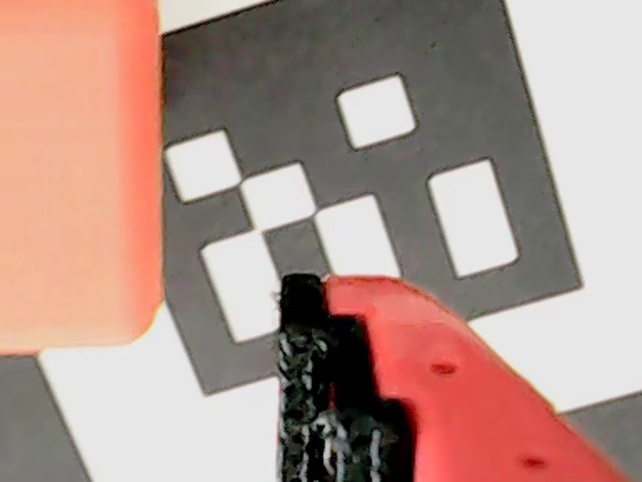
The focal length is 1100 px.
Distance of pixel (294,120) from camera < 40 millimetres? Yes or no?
no
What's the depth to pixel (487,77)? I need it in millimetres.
Close to 80 millimetres.
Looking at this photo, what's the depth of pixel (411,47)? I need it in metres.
About 0.078 metres.
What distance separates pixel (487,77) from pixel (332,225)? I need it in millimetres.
I'd say 16 millimetres.
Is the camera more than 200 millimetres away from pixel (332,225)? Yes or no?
no
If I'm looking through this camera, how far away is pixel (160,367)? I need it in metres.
Estimated at 0.087 metres.
